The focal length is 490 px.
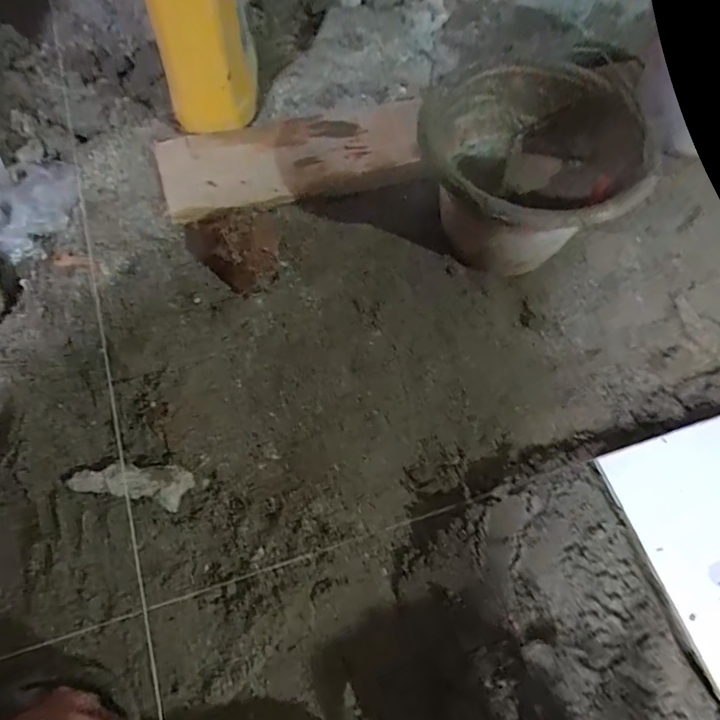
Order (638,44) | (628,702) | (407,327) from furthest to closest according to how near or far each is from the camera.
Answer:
(638,44) > (407,327) > (628,702)

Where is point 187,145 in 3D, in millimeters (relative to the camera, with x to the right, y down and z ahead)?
(-238, -296, 674)

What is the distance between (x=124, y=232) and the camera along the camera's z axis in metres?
0.633

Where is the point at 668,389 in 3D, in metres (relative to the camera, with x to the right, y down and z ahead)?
(0.367, 0.035, 0.581)

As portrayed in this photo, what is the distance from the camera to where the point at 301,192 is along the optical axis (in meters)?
0.678

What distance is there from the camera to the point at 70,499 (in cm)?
49.2

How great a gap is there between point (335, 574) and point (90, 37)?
96.4 centimetres

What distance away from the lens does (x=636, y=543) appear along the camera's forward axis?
472 millimetres

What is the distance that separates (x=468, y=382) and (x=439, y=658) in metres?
0.282

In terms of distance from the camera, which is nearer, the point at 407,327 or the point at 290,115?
the point at 407,327

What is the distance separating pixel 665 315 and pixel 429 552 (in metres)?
0.418

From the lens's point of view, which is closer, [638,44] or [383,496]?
[383,496]

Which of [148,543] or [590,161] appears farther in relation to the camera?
[590,161]

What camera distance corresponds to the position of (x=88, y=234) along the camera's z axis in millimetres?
623

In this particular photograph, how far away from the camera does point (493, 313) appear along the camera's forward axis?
61.5 centimetres

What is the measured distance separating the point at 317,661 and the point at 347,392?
266 mm

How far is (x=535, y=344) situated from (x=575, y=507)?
8.04 inches

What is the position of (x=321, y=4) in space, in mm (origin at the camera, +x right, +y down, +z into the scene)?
(-67, -616, 846)

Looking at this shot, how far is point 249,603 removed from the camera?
449 millimetres

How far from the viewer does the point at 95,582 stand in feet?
1.500

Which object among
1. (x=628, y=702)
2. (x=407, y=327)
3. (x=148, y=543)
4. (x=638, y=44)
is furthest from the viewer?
(x=638, y=44)

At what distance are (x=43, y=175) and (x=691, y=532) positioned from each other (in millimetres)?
907

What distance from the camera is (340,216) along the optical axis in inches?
26.41
